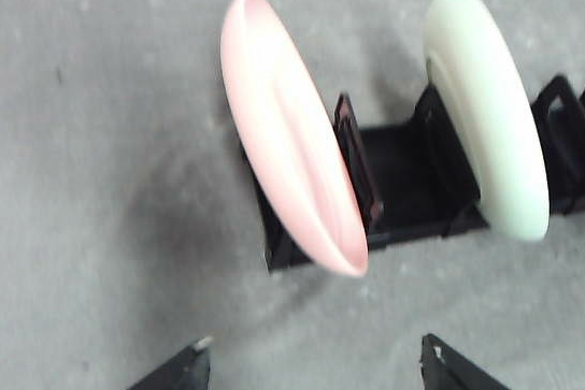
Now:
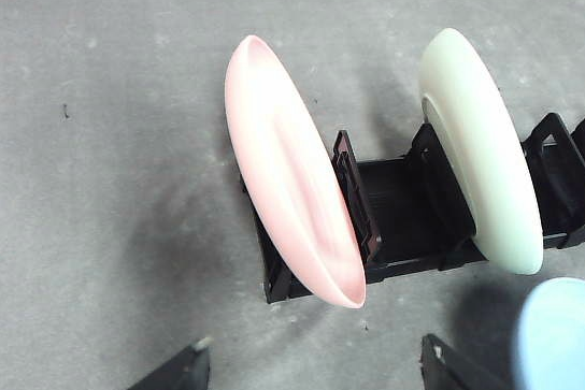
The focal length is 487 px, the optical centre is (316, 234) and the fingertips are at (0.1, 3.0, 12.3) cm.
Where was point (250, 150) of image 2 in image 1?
[247, 111]
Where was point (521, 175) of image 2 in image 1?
[528, 137]
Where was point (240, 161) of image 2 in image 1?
[239, 126]
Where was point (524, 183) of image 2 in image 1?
[531, 145]
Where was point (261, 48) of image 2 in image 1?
[259, 5]
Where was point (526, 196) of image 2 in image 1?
[533, 158]
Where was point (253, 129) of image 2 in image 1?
[250, 89]
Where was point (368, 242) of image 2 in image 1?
[370, 209]
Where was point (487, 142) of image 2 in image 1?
[494, 102]
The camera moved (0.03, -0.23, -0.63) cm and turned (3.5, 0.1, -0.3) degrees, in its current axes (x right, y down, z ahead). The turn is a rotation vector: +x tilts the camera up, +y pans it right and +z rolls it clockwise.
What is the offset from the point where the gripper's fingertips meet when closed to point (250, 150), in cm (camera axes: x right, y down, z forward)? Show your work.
In image 1: (247, 111)
Lens distortion: small
Corrected for the turn = (247, 111) rotated by (-3.5, -0.1, 0.3) degrees = (248, 142)
Disparity in y = 142 − 150 = -8 px, too small to triangulate
Depth ≈ 26.8 cm
Right of the camera = (x − centre x) × depth ÷ focal length = (250 − 316) × 26.8 ÷ 487 = -3.6 cm
Down from the camera = (y − centre y) × depth ÷ focal length = (150 − 234) × 26.8 ÷ 487 = -4.6 cm
Offset = (right, down, depth) − fingertips = (-3.6, -4.6, 26.8) − (0.1, 3.0, 12.3) = (-3.7, -7.6, 14.5) cm
Between the fingers? no
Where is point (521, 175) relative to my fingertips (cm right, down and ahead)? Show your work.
In image 1: (528, 137)
Lens distortion: small
Corrected for the turn = (528, 137) rotated by (-3.5, -0.1, 0.3) degrees = (525, 169)
Disparity in y = 169 − 175 = -6 px, too small to triangulate
Depth ≈ 29.9 cm
Right of the camera ≈ 12.4 cm
Down from the camera ≈ -3.6 cm
Offset = (right, down, depth) − fingertips = (12.4, -3.6, 29.9) − (0.1, 3.0, 12.3) = (12.3, -6.6, 17.6) cm
Between the fingers? no
